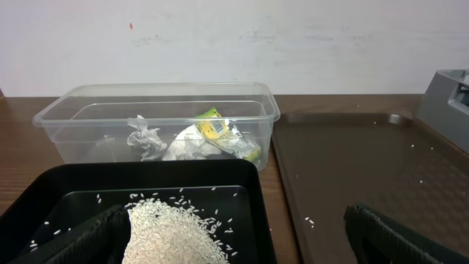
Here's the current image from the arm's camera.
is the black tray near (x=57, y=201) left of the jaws Yes
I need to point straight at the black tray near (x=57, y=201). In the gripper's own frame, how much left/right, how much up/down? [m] left: 0.233, down: 0.144
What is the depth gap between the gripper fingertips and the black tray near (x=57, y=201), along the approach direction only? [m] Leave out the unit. 0.165
